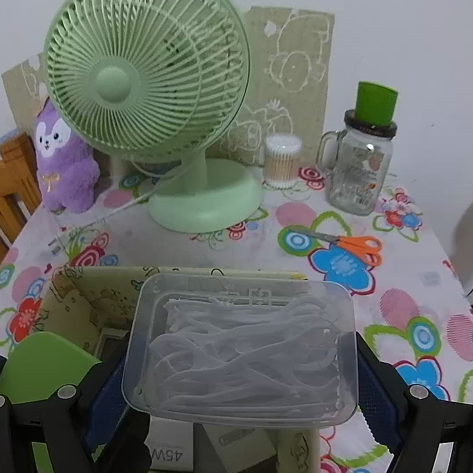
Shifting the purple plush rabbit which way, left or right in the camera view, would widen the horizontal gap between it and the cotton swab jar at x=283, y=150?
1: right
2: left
2
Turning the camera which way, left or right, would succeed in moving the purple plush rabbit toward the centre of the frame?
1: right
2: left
2
